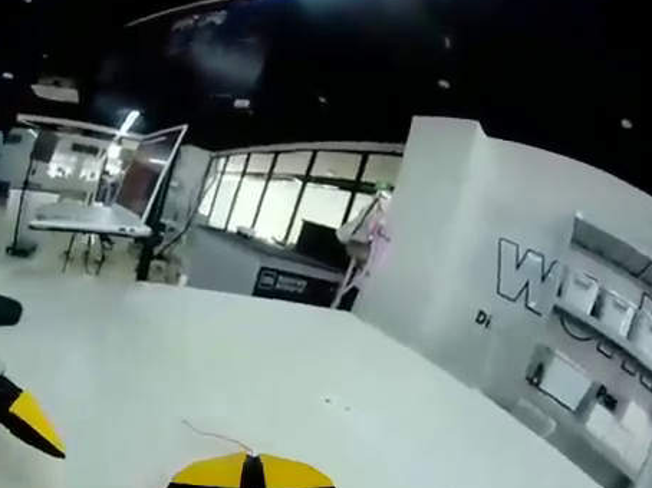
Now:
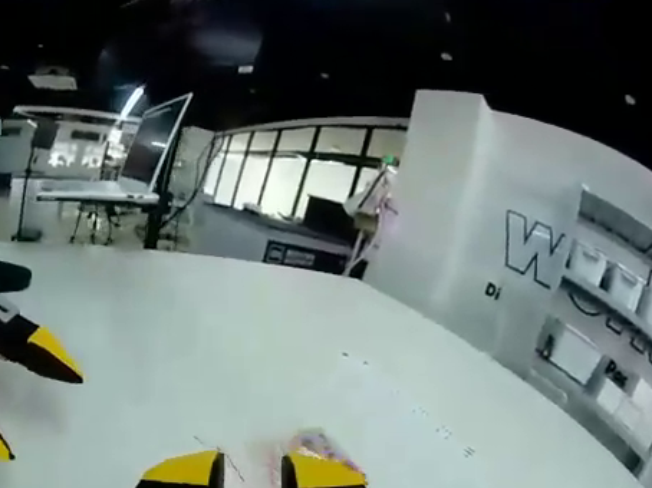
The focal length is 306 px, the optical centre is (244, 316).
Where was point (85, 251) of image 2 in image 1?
[77, 282]
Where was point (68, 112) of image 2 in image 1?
[69, 124]
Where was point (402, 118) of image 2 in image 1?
[398, 144]
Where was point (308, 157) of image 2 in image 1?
[303, 180]
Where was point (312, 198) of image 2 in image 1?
[306, 223]
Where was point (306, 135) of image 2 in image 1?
[302, 159]
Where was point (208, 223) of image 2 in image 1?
[201, 245]
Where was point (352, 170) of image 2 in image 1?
[347, 195]
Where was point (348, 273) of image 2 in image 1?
[338, 301]
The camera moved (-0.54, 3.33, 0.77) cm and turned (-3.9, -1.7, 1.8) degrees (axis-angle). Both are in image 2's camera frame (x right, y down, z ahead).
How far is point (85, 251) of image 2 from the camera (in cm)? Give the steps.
Same point in image 1: (77, 282)
Lens distortion: too large to triangulate
Estimated depth ≈ 58.6 cm
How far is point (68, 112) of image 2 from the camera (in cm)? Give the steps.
Same point in image 1: (69, 124)
Lens distortion: too large to triangulate
Estimated depth ≈ 362.8 cm
